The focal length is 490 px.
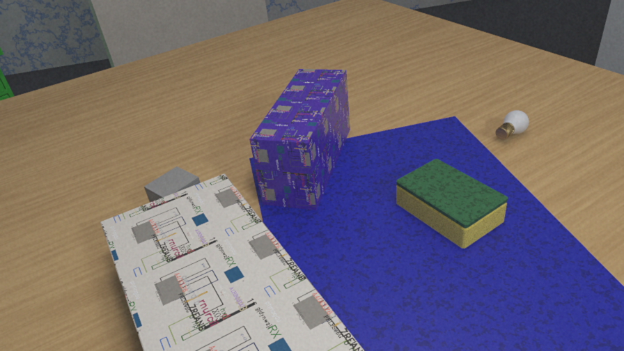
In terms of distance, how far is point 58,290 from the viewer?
19.10 inches

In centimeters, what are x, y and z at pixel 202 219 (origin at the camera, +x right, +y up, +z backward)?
(-10.0, -4.0, -44.6)

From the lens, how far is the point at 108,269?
502 millimetres

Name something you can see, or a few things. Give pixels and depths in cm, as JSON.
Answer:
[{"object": "bulb", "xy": [512, 125], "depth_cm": 60.8}, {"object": "sponge", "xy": [451, 202], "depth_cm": 48.1}, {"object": "box", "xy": [301, 138], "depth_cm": 49.8}]

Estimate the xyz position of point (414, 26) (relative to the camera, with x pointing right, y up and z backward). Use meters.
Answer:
(0.205, 0.297, -0.978)

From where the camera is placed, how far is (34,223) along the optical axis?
57.9cm

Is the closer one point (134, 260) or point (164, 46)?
point (134, 260)

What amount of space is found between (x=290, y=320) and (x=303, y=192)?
0.672 feet

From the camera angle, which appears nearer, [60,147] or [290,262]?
[290,262]

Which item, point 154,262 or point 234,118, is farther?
point 234,118

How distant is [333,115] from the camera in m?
0.583

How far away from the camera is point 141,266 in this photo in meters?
0.405

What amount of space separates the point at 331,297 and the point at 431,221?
133 millimetres

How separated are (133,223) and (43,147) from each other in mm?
372

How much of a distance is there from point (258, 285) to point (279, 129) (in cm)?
19.5

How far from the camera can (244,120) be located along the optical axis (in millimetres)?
731

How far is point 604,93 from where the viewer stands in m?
0.690

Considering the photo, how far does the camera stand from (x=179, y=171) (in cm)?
52.9
